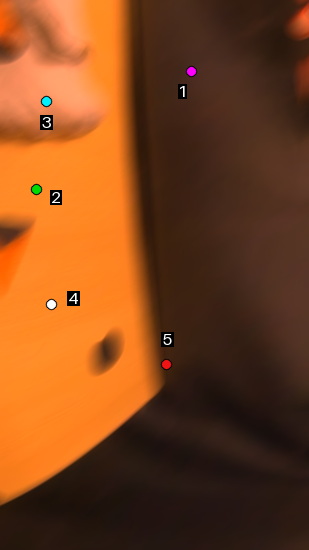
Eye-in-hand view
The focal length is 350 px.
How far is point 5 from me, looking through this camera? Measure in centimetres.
62.4 cm
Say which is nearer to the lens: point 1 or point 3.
point 3
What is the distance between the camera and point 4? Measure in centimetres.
42.7 cm
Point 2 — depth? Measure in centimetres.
39.6 cm
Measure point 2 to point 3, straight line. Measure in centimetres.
11.0 cm
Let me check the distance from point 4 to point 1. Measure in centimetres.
42.2 cm
